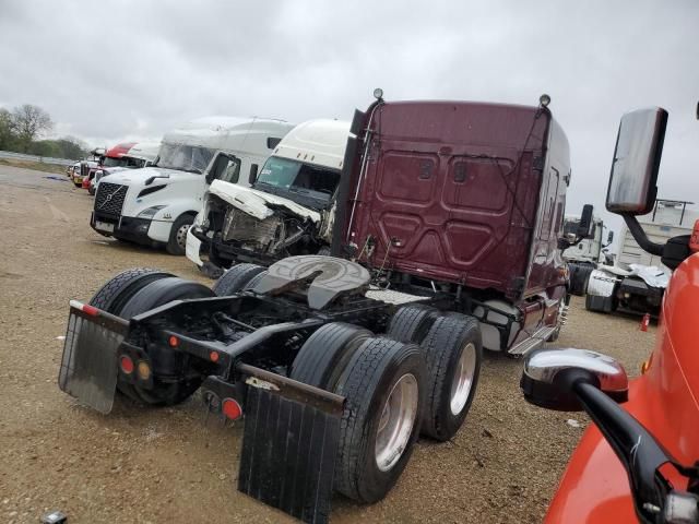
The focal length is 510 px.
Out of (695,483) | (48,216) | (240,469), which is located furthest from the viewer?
(48,216)

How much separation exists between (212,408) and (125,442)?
0.96 meters

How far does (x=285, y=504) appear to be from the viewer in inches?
96.0

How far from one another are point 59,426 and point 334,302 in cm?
203

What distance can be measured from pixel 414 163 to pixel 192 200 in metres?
7.04

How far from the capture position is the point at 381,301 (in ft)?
14.5

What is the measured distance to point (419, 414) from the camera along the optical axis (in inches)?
126

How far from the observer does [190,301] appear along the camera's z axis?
3.36m

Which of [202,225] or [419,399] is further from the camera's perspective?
[202,225]

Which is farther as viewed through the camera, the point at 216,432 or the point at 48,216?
the point at 48,216

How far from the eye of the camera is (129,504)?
8.57 ft

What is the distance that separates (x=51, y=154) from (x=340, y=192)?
6969cm

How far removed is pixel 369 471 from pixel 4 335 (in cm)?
379

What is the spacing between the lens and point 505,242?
17.3 ft

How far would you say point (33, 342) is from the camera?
4.57 meters

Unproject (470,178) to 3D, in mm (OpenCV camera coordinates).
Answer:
(1289, -892, 5445)

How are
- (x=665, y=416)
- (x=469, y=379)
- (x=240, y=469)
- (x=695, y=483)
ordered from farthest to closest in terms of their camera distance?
(x=469, y=379)
(x=240, y=469)
(x=665, y=416)
(x=695, y=483)

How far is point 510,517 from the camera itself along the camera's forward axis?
2959mm

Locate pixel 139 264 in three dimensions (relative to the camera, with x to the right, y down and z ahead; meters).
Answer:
(-3.95, 0.05, 9.58)

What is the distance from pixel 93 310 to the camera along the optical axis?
3162 millimetres

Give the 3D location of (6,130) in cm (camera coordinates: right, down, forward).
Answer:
(-3826, -1466, 5681)

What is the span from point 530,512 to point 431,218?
328 cm
